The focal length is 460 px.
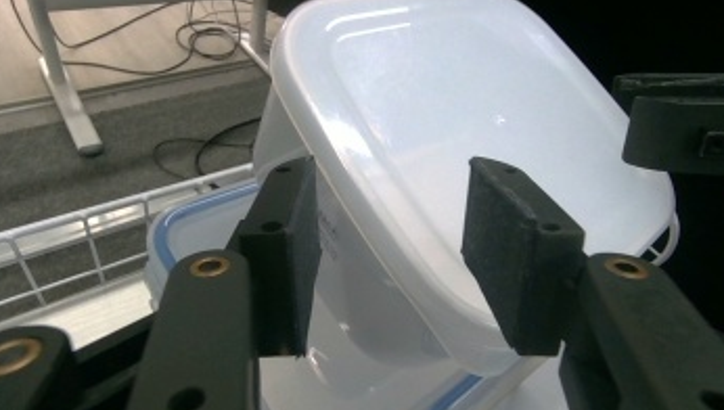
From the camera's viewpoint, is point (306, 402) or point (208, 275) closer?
point (208, 275)

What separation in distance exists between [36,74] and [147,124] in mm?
428

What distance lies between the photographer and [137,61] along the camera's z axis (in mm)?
1715

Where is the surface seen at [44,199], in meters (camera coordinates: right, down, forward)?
(-0.849, -0.014, 1.209)

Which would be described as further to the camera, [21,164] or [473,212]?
[21,164]

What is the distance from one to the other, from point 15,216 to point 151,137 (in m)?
0.45

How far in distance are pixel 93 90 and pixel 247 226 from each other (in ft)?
5.77

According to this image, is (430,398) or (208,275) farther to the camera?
(430,398)

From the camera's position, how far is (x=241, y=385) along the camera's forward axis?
52 mm

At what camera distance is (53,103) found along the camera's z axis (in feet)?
4.78

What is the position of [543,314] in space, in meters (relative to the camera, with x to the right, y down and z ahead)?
(0.033, 0.020, 0.081)

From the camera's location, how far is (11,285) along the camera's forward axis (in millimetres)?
1089

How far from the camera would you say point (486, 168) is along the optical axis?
0.10 m

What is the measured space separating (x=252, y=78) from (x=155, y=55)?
0.38m

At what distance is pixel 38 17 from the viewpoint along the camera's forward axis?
130.5cm

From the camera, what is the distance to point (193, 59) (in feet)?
5.95

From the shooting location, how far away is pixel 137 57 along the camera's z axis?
172.8cm

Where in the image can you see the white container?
[442,166]
